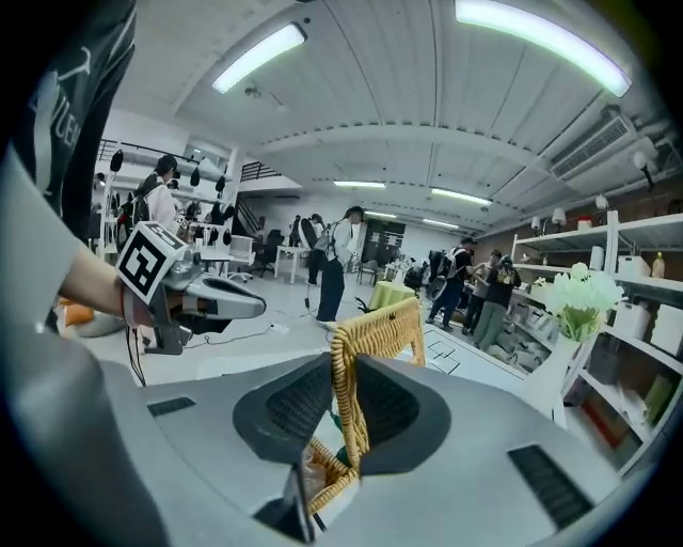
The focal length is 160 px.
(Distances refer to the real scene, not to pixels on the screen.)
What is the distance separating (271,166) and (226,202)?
2277mm

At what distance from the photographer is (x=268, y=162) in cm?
355.5

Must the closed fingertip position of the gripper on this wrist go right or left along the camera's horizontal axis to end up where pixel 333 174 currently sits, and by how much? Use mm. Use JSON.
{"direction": "left", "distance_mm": 279}

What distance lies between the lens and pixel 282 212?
5148mm

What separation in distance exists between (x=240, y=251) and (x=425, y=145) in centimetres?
379.6

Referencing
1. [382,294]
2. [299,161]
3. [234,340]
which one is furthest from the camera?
[299,161]

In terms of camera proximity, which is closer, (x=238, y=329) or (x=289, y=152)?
(x=238, y=329)

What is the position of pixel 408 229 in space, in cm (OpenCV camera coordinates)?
(215.4, -151.7, 507.2)

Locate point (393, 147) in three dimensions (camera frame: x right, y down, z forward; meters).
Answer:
(0.884, -2.266, 2.382)

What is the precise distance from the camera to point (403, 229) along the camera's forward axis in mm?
5046

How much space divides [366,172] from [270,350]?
415.0 cm

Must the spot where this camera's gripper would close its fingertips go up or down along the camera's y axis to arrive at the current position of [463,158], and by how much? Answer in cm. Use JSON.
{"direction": "up", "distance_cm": 201.6}

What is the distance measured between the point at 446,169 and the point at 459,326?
3.198 meters

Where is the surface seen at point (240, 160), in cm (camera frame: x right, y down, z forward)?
(-213.3, -235.1, 258.1)

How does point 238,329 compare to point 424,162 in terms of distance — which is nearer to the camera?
point 238,329

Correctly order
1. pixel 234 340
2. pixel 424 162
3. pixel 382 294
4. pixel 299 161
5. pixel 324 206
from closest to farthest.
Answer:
pixel 234 340 → pixel 382 294 → pixel 424 162 → pixel 299 161 → pixel 324 206

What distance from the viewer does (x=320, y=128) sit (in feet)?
7.168

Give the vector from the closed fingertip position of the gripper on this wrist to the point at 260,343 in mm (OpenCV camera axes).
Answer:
(-859, 669, 1393)

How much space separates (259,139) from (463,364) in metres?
4.390

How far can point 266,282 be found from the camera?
335.6cm

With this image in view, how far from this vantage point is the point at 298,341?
1691mm

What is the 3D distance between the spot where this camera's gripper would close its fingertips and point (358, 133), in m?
2.987

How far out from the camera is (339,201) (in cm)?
474.4

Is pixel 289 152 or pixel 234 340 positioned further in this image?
pixel 289 152

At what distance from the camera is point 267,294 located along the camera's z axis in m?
2.772

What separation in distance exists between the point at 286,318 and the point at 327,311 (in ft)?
1.933

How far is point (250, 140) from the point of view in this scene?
260.8cm
